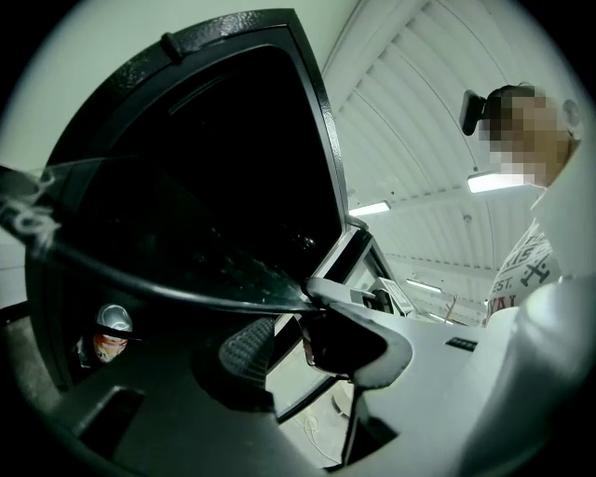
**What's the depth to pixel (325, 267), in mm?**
About 296 mm.

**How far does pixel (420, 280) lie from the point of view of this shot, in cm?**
Close to 350.9 cm.

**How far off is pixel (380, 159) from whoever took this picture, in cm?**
About 178.7 cm from the camera.

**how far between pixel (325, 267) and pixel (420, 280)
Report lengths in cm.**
Roughly 512.8 cm in a straight line.

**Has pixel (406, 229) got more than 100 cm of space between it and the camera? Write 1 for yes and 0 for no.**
1

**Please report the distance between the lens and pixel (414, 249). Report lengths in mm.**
Depth: 2771 mm.

